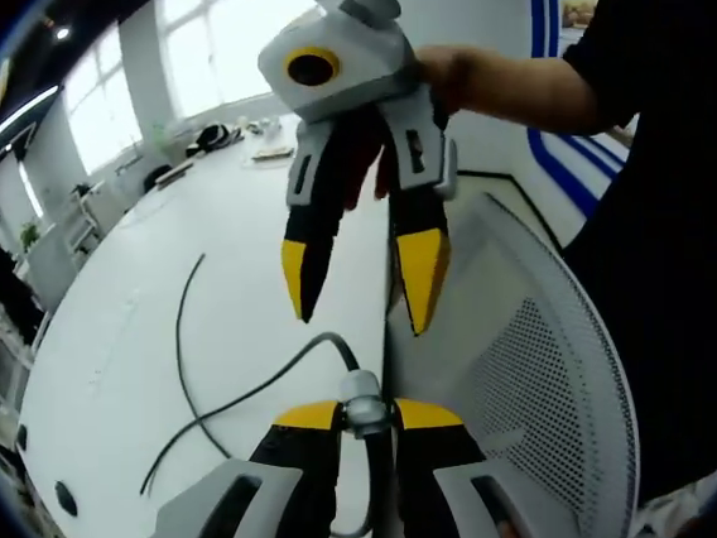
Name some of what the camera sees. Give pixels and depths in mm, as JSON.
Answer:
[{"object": "chair", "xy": [551, 380], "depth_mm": 134}, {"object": "gland", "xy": [361, 399], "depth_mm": 112}]

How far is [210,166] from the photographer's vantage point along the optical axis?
105.7 centimetres

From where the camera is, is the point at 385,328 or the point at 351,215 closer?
the point at 385,328

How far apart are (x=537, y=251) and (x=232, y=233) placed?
0.63 meters

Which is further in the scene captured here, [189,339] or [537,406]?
[189,339]

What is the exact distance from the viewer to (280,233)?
580 millimetres

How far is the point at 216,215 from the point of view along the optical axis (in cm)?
69.0

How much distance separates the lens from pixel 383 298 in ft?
1.39

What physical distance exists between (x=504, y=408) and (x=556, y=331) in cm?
7.3

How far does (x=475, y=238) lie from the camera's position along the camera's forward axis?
238mm

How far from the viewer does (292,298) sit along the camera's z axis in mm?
161

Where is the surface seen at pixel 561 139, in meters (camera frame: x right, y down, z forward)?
(1.361, -0.904, 1.277)

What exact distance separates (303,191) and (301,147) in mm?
34

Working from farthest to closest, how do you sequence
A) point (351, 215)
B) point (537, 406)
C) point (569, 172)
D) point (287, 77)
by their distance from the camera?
point (569, 172) → point (351, 215) → point (537, 406) → point (287, 77)

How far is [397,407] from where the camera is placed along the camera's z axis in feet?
0.33

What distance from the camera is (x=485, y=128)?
1943mm

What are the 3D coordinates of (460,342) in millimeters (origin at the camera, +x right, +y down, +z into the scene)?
(97, 70, 237)

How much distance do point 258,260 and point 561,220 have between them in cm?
190.9
